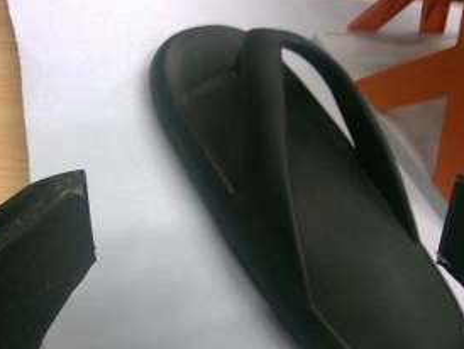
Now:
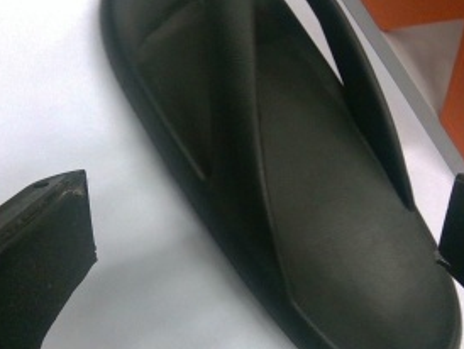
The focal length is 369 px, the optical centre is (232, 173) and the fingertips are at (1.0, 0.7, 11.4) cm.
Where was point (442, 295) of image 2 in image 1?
[454, 321]
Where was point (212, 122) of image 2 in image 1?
[244, 146]
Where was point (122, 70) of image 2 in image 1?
[167, 110]
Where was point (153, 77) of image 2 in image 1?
[193, 116]
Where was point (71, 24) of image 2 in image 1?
[127, 77]
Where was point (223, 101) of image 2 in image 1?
[255, 128]
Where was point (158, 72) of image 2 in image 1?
[196, 114]
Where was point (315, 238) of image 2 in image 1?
[331, 257]
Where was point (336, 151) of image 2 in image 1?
[347, 189]
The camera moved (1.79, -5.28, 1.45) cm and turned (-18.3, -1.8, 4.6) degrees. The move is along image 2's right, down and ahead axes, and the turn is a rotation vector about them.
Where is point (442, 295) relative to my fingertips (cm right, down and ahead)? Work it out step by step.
Same point in image 1: (454, 321)
Lens distortion: small
Corrected for the turn = (454, 321) rotated by (18.3, 1.8, -4.6) degrees = (461, 180)
Disparity in y = 180 − 295 = -115 px
Pixels from centre = 180 − 173 = 7 px
Depth = (focal length × move down − pixels from centre × move ahead) ÷ disparity = (369 × (-5.28) − 7 × 1.45) ÷ (-115) = (-1948.32 − 10.15) ÷ (-115) = -1958.47 ÷ (-115) = 17.0 cm
Right of the camera = (x − centre x) × depth ÷ focal length = (442 − 232) × 17.0 ÷ 369 = 9.7 cm
Down from the camera = (y − centre y) × depth ÷ focal length = (295 − 173) × 17.0 ÷ 369 = 5.6 cm
Offset = (right, down, depth) − fingertips = (9.7, 5.6, 17.0) − (1.0, 0.7, 11.4) = (8.7, 4.9, 5.6) cm
If I closed now, would that point be between the fingertips? no
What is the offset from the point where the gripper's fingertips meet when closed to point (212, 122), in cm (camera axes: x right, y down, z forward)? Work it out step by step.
Same point in image 1: (244, 146)
Lens distortion: small
Corrected for the turn = (244, 146) rotated by (18.3, 1.8, -4.6) degrees = (250, 19)
Disparity in y = 19 − 122 = -103 px
Pixels from centre = 19 − 173 = -154 px
Depth = (focal length × move down − pixels from centre × move ahead) ÷ disparity = (369 × (-5.28) − (-154) × 1.45) ÷ (-103) = (-1948.32 − (-223.3)) ÷ (-103) = -1725.02 ÷ (-103) = 16.7 cm
Right of the camera = (x − centre x) × depth ÷ focal length = (212 − 232) × 16.7 ÷ 369 = -0.9 cm
Down from the camera = (y − centre y) × depth ÷ focal length = (122 − 173) × 16.7 ÷ 369 = -2.3 cm
Offset = (right, down, depth) − fingertips = (-0.9, -2.3, 16.7) − (1.0, 0.7, 11.4) = (-1.9, -3.0, 5.3) cm
If I closed now, would that point be between the fingertips? no
